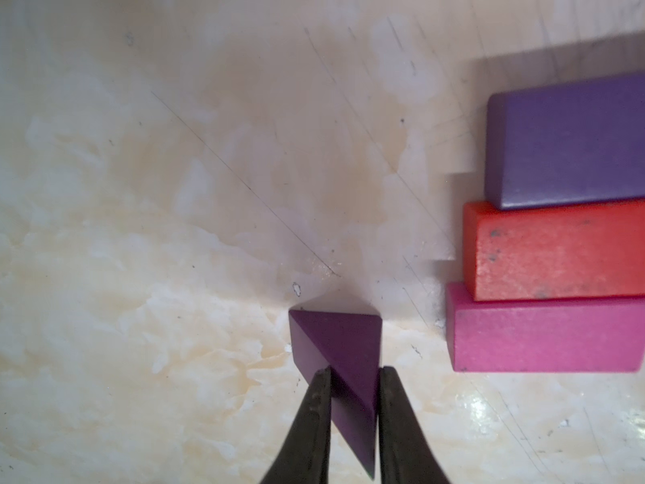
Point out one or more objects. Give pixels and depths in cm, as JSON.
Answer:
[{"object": "small purple triangle", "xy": [338, 348], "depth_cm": 10.1}]

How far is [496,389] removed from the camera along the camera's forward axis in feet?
0.379

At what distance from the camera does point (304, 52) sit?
0.275 ft

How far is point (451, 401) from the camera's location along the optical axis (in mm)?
123

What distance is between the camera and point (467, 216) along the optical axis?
8.7 cm

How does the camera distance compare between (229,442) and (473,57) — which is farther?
(229,442)

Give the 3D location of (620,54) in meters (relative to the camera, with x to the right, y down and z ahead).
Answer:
(0.082, -0.049, 0.065)

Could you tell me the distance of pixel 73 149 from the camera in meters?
0.117

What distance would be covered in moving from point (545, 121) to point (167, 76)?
0.118 meters

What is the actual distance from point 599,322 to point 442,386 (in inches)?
2.59

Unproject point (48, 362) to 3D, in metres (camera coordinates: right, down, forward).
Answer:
(-0.159, 0.066, 0.178)

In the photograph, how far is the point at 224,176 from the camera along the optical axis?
0.349 feet

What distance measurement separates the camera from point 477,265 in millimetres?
82

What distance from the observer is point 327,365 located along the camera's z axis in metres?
0.097

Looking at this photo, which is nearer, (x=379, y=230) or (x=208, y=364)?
(x=379, y=230)

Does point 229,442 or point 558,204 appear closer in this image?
point 558,204

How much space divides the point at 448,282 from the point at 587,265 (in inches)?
1.65

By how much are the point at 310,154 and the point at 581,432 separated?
6.50 inches
